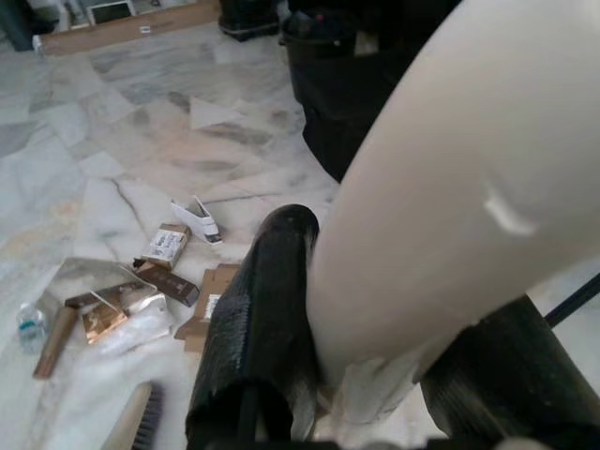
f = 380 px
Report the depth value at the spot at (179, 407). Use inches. The camera is 29.5 in from the spot at (179, 407).
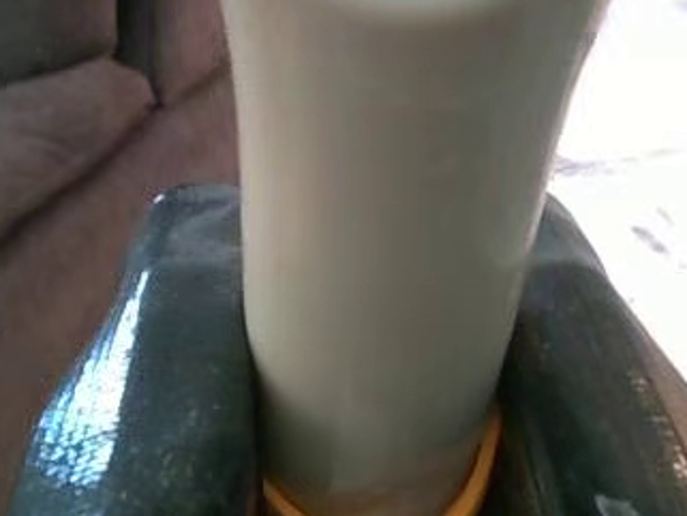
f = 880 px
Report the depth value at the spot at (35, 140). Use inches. The camera is 30.0 in from the spot at (35, 140).
